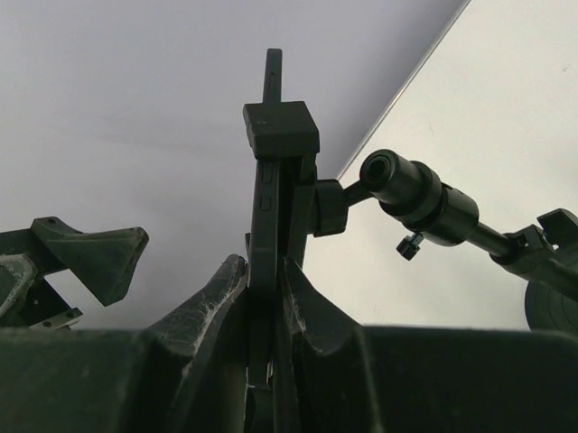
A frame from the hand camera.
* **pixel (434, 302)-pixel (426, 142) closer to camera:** pixel (434, 302)
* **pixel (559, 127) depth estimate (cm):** 37.3
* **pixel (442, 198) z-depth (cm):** 17.7
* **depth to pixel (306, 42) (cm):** 55.0
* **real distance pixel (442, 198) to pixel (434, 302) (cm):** 27.1
